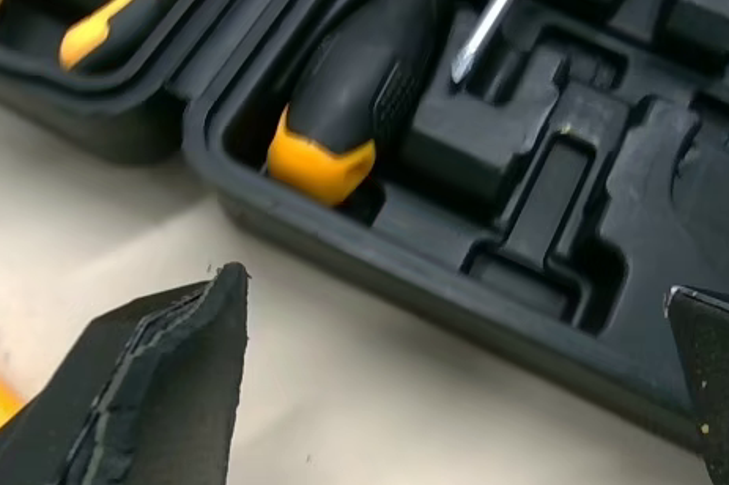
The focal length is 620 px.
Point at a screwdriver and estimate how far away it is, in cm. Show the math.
Pixel: (358, 92)
Edge pixels: (328, 36), (420, 87)
Apparent size = √((420 − 328)² + (87 − 36)²) = 105 px
Physical size ≈ 2.5 cm
Depth = focal length × physical size ÷ apparent size = 620 × 2.5 ÷ 105 = 14.8 cm
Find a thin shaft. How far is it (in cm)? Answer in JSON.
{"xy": [476, 43], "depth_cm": 15.2}
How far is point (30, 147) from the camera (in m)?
0.154
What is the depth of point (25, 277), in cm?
14.5
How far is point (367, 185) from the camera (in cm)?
14.7
